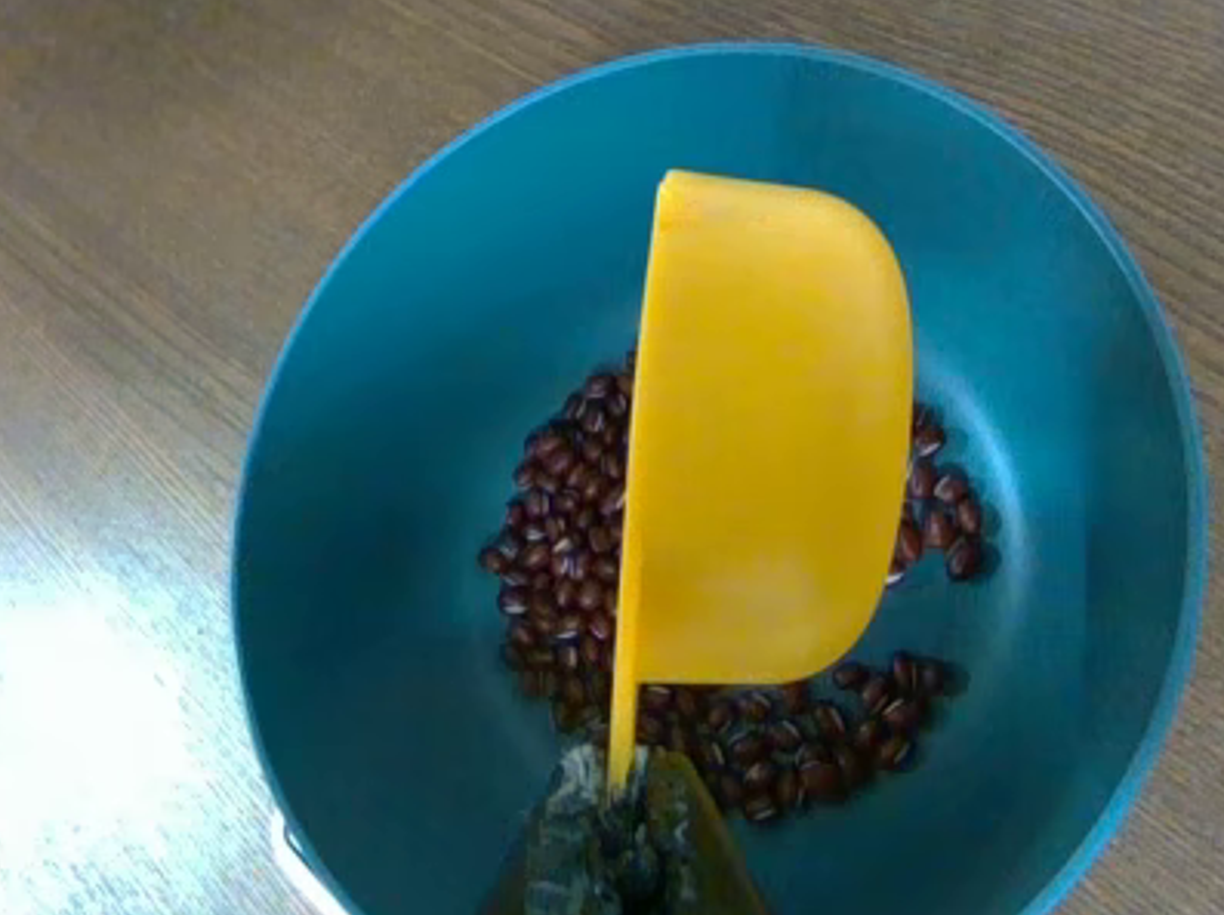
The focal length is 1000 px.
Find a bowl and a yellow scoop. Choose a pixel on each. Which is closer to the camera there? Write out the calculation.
Bowl: pixel (473, 303), depth ≈ 22.5 cm
Yellow scoop: pixel (775, 371), depth ≈ 9.9 cm
Comparison: 9.9 < 22.5
Closer: yellow scoop
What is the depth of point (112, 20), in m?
0.429
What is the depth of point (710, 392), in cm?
9.8
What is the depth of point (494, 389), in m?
0.241
